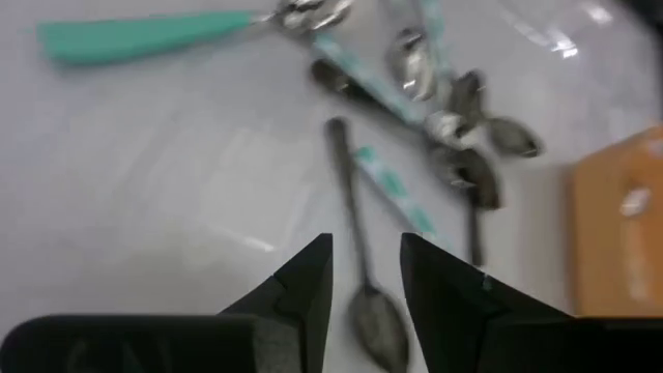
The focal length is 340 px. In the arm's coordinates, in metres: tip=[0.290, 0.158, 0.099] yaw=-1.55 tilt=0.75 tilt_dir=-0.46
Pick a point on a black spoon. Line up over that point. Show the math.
Black spoon: pixel (376, 317)
Spot straight below the gripper: (284, 264)
Offset right in the image: about 0.056 m
Offset up in the image: about -0.030 m
Image right, in the arm's axes = (cos(yaw), sin(yaw)) = (cos(-1.55), sin(-1.55)) = (0.021, -1.000)
Image up, in the arm's axes = (-sin(yaw), cos(yaw)) = (1.000, 0.021)
Move = offset right * image right + offset up * image up = 0.056 * (0.021, -1.000) + (-0.030) * (1.000, 0.021) = (-0.029, -0.057) m
Goal = tip + move = (0.290, 0.158) + (-0.029, -0.057) = (0.261, 0.101) m
Length of the move = sqrt((-0.029)^2 + (-0.057)^2) = 0.064 m
Lined up already (within 0.02 m)? 0.064 >= 0.02, so no
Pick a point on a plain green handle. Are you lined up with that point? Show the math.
Plain green handle: pixel (99, 41)
Spot straight below the gripper: (284, 264)
Offset right in the image: about -0.107 m
Offset up in the image: about 0.107 m
Image right, in the arm's axes = (cos(yaw), sin(yaw)) = (cos(-1.55), sin(-1.55)) = (0.021, -1.000)
Image up, in the arm's axes = (-sin(yaw), cos(yaw)) = (1.000, 0.021)
Move = offset right * image right + offset up * image up = -0.107 * (0.021, -1.000) + 0.107 * (1.000, 0.021) = (0.105, 0.109) m
Goal = tip + move = (0.290, 0.158) + (0.105, 0.109) = (0.395, 0.267) m
Length of the move = sqrt(0.105^2 + 0.109^2) = 0.151 m
Lined up (within 0.02 m)? 0.151 >= 0.02, so no
